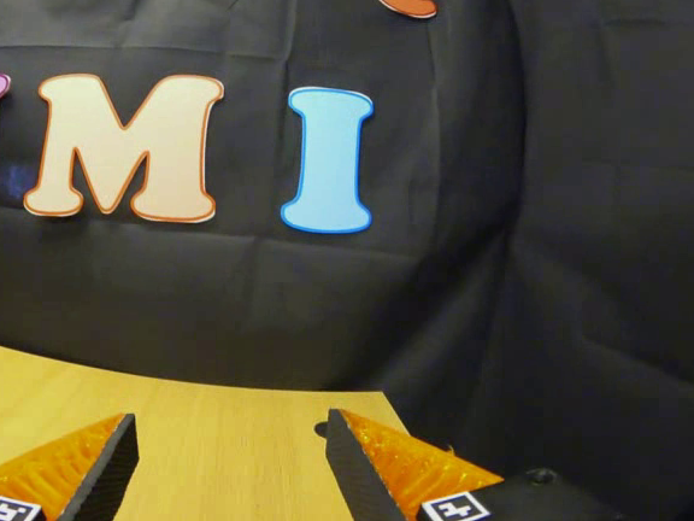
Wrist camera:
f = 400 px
Say the depth of the spot at column 442, row 185. Use millimetres.
Answer:
728
does the spot at column 109, row 388 exceed 250 millimeters in distance from the camera
Answer:
yes
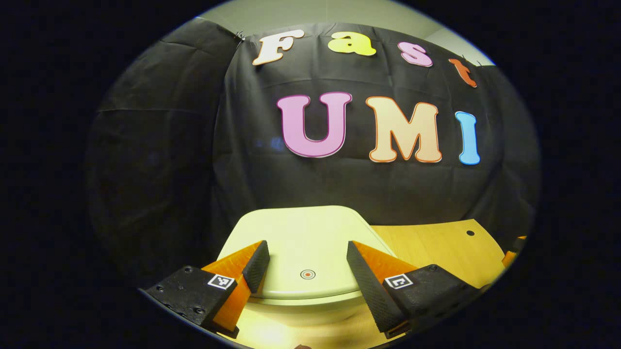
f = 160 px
Say the depth of the spot at column 223, row 194. Use millimetres.
Answer:
694
does the spot at column 187, row 151 exceed 200 millimeters in distance from the camera
Answer:
yes
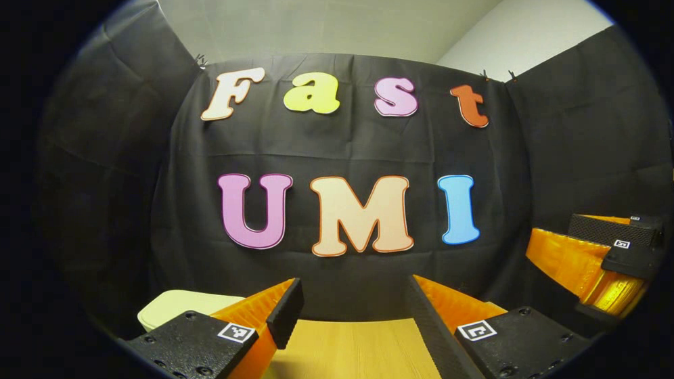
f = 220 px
Say the depth of the spot at column 520, row 223. Use millimetres.
Answer:
615
does the black cloth wall at column 342, row 151 exceed 2000 millimeters in distance from the camera
Answer:
no
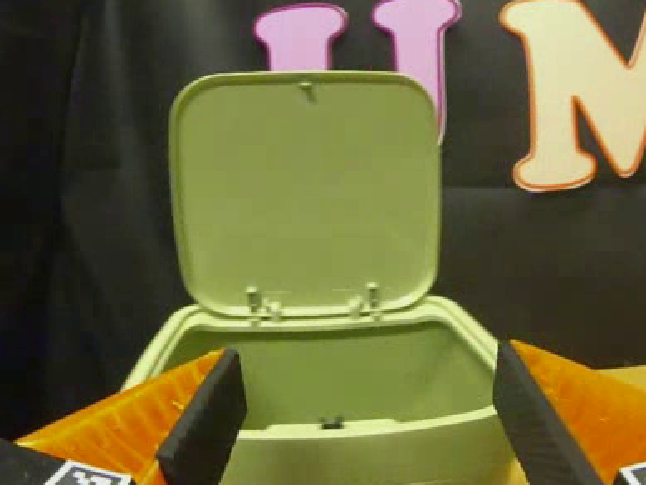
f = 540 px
Say the depth of the spot at column 394, row 321. Use millimetres.
Answer:
415
does the spot at column 445, row 306 exceed 260 millimeters in distance from the camera
Answer:
yes
